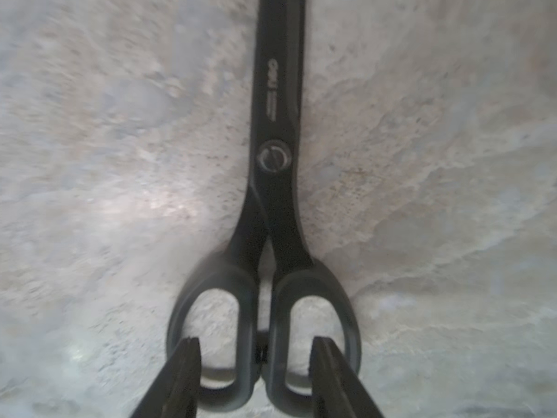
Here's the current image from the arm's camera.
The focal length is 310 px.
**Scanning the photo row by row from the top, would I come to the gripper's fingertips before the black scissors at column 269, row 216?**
Nope.

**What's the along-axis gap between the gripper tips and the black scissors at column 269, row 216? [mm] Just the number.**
18

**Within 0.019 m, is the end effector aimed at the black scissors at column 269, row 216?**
Nope.

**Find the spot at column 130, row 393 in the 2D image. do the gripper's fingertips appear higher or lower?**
Higher.

